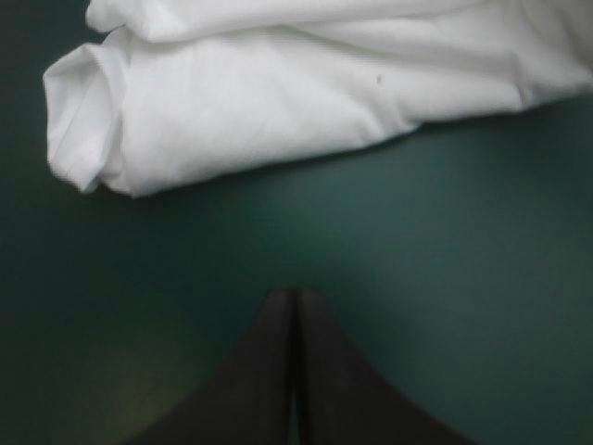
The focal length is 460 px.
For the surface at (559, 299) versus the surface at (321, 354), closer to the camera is the surface at (321, 354).
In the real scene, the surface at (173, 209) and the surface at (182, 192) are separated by 0.4 inches, point to point.
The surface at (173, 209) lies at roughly 10.3 inches from the camera.
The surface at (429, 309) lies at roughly 9.3 inches from the camera.
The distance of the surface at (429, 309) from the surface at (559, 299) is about 2.5 inches.
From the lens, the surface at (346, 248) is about 9.7 inches away.
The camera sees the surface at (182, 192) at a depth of 10.3 inches.
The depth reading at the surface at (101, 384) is 9.8 inches.
